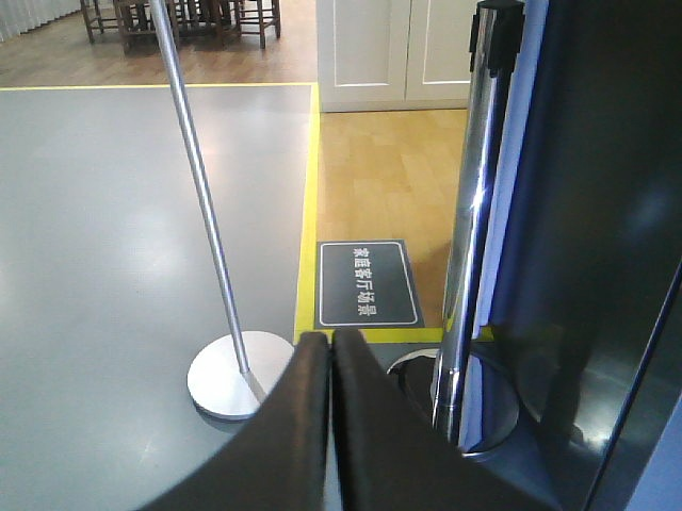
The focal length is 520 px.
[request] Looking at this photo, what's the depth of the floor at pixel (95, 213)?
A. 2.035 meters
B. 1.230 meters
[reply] A.
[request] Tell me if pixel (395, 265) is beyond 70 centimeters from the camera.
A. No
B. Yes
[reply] B.
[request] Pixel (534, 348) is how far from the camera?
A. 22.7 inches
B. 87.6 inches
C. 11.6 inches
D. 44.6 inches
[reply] D.
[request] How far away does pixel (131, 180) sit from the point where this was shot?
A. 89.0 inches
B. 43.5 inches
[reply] A.
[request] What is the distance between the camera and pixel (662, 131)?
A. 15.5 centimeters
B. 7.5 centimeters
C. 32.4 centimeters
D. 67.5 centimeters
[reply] D.
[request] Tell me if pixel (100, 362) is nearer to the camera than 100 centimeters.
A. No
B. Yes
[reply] A.
